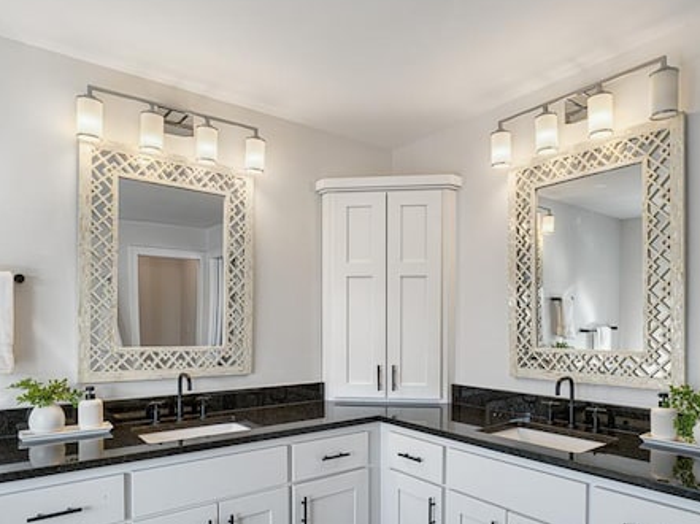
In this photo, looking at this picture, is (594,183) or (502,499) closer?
(502,499)

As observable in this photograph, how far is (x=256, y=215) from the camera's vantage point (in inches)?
107

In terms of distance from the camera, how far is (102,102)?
90.0 inches

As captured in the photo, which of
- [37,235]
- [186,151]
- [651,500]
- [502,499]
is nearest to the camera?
[651,500]

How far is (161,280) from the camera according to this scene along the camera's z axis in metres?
2.40

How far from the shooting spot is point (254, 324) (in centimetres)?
266

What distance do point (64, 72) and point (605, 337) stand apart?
263cm

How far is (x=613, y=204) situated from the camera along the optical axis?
2104 mm

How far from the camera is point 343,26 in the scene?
201cm

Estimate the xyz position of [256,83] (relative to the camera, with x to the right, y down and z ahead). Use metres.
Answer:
(-0.45, -0.86, 2.50)

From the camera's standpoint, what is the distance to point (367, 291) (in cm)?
280

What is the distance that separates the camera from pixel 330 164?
309cm

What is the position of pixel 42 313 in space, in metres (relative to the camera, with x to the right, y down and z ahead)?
(-1.29, 0.23, 2.10)

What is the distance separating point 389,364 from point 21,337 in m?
1.74

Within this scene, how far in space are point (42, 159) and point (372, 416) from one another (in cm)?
184

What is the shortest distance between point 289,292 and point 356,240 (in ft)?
1.62

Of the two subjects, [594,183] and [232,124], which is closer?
[594,183]

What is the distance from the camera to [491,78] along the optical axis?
2387 millimetres

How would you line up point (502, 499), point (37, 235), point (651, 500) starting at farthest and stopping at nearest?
point (37, 235) > point (502, 499) > point (651, 500)

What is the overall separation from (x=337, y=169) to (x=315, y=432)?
65.9 inches

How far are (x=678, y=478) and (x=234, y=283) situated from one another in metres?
2.10

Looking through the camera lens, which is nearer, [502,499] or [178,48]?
[502,499]

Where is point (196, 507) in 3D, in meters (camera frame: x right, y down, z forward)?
(-0.59, 0.94, 1.80)
